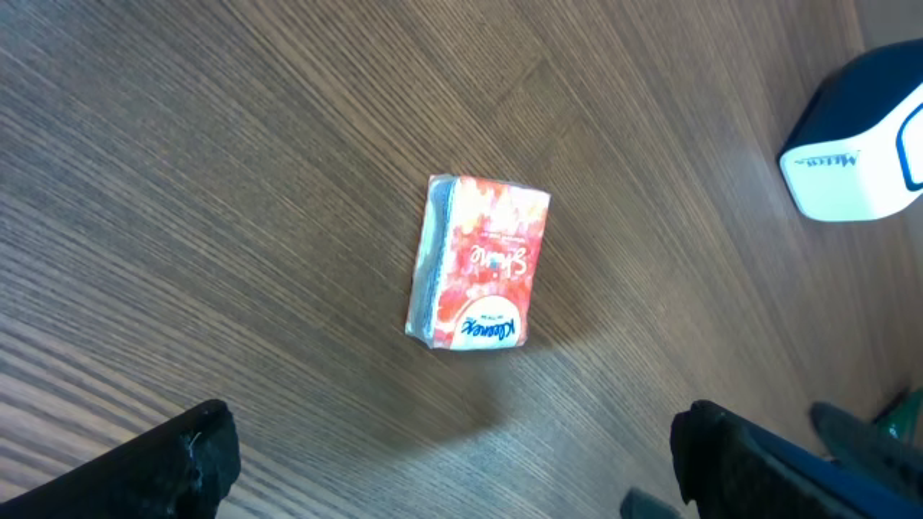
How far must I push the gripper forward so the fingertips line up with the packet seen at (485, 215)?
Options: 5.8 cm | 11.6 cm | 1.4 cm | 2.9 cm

11.6 cm

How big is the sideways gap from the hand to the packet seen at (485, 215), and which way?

right 1.0 cm

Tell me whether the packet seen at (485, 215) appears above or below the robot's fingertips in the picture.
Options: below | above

above

